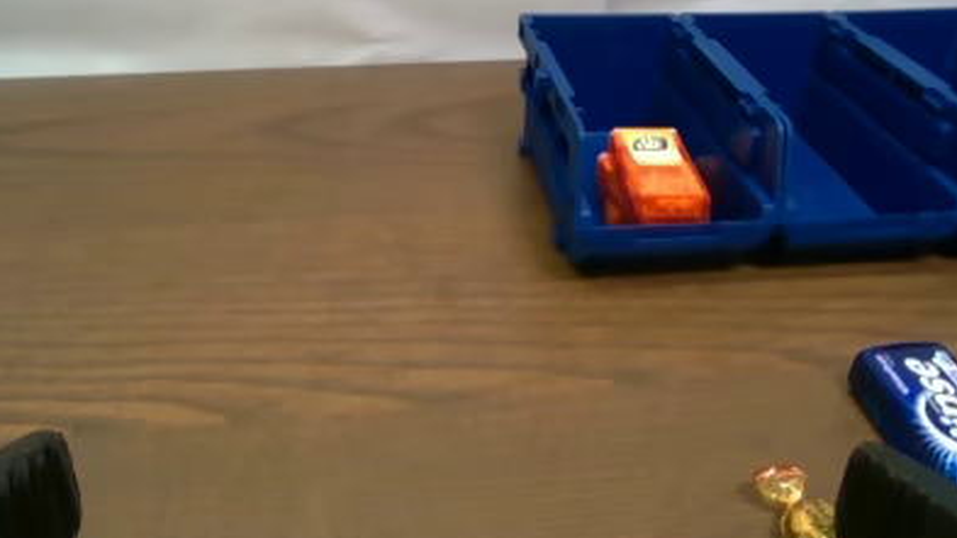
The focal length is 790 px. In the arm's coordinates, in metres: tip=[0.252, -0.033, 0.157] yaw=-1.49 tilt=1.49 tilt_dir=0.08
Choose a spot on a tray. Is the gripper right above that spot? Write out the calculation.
Tray: at (848, 174)
Where the gripper would land: below the picture
Offset right in the picture ≈ 0.223 m
Offset up in the picture ≈ 0.356 m
Picture right, in the arm's axes = (cos(yaw), sin(yaw)) = (cos(-1.49), sin(-1.49)) = (0.081, -0.997)
Picture up, in the arm's axes = (-sin(yaw), cos(yaw)) = (0.997, 0.081)
Move = offset right * picture right + offset up * picture up = 0.223 * (0.081, -0.997) + 0.356 * (0.997, 0.081) = (0.373, -0.193) m
Target = tip + move = (0.252, -0.033) + (0.373, -0.193) = (0.625, -0.226) m
Distance to move = sqrt(0.373^2 + (-0.193)^2) = 0.420 m
Lined up (within 0.02 m)? 0.420 >= 0.02, so no
